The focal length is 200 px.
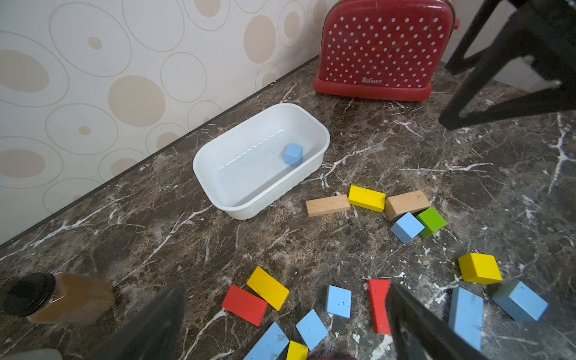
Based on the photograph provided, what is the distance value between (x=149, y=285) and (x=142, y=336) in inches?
13.03

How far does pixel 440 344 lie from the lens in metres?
0.063

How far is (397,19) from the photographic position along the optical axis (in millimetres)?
377

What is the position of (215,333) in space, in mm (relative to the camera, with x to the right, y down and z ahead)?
(-99, 204, 283)

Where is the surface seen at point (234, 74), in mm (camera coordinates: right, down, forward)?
(-140, -268, 548)

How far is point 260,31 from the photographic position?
1.730 ft

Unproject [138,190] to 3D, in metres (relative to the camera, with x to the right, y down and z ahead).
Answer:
(-0.315, 0.022, 0.430)

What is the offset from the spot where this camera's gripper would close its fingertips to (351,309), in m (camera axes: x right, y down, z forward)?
(0.092, 0.121, 0.189)

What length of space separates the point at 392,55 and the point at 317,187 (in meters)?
0.304

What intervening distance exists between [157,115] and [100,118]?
4.09 inches

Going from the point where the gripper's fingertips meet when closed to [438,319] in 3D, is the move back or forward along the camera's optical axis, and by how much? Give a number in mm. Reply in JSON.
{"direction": "back", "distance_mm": 24}

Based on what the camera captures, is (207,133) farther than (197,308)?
Yes

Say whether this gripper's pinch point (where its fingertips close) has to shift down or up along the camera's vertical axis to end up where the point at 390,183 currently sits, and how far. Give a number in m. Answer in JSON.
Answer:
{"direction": "up", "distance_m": 0.043}

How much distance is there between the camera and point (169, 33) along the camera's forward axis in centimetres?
41.0

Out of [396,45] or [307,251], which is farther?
[396,45]

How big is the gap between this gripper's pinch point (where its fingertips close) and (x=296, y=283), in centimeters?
23.5

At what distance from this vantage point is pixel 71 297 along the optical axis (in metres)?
0.257

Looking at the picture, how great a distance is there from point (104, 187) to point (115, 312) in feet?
0.850

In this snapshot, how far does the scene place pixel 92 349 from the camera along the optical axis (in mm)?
286

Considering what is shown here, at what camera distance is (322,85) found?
1.696 feet

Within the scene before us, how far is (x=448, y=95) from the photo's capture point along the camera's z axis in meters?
0.500

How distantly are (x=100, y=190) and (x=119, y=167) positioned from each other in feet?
0.210

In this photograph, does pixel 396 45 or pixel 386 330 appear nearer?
pixel 386 330

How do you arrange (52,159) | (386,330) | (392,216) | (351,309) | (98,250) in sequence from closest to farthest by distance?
(386,330) → (351,309) → (392,216) → (98,250) → (52,159)

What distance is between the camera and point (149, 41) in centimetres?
39.6

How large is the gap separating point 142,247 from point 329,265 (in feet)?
1.087

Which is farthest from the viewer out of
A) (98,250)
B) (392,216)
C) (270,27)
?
(270,27)
